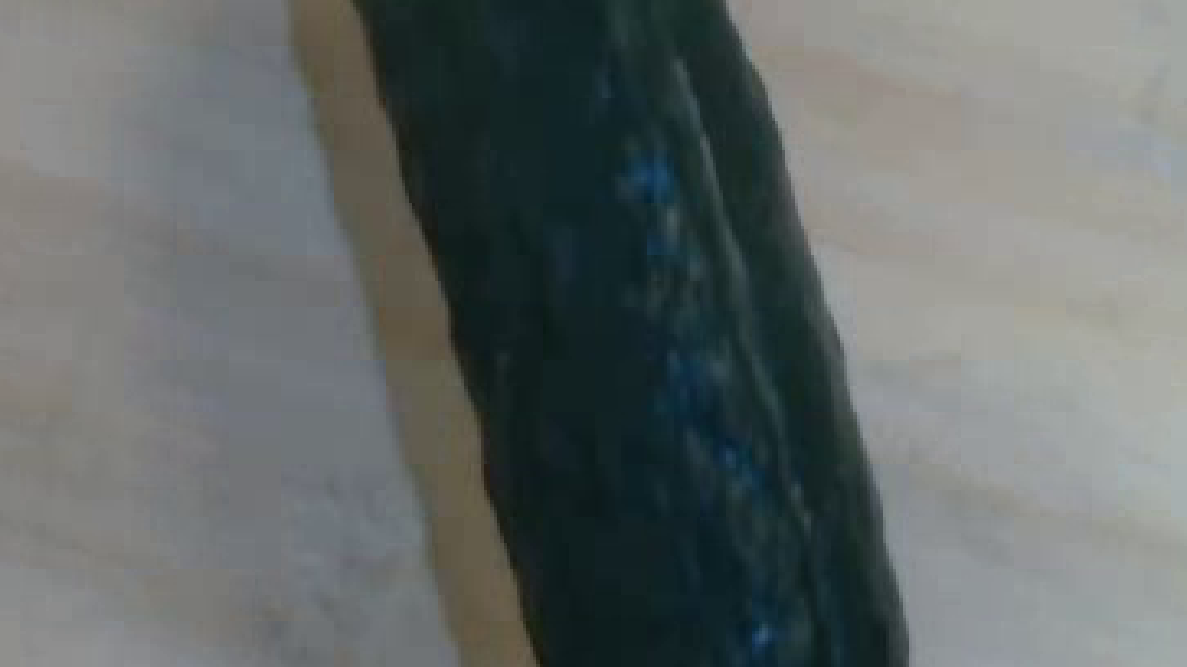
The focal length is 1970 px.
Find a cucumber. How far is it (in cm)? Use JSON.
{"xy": [593, 161], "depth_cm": 16.7}
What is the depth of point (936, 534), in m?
0.247
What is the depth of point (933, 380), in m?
0.251
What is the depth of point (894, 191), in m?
0.256
